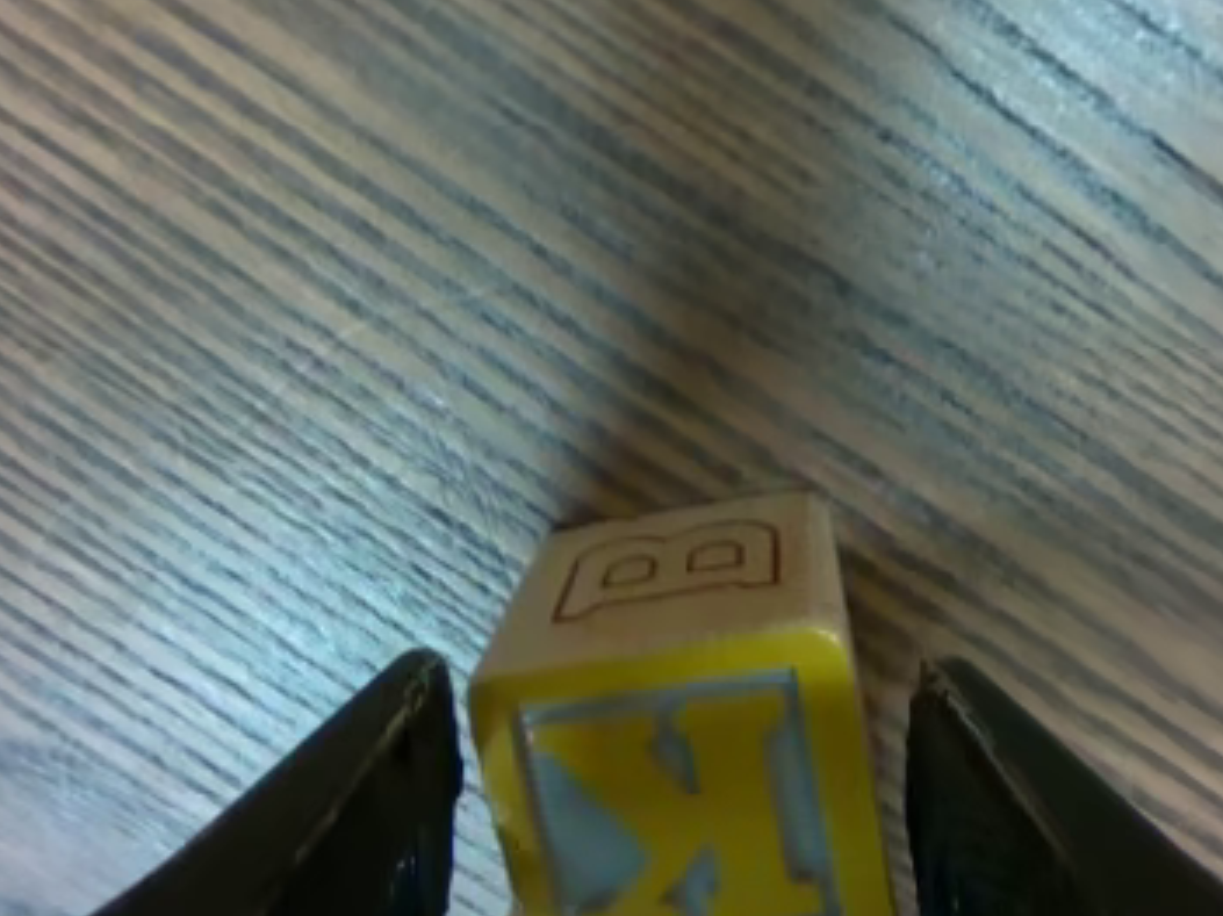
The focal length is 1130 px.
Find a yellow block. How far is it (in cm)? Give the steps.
Pixel: (688, 722)
Edge pixels: (480, 763), (863, 708)
Size in the image = √((863 - 480)² + (763 - 708)²) = 387 px
Physical size ≈ 2.9 cm
Distance = focal length × physical size / size in the image = 1130 × 2.9 / 387 = 8.5 cm
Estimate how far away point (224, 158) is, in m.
0.111
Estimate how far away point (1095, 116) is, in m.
0.104
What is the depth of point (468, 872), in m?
0.123
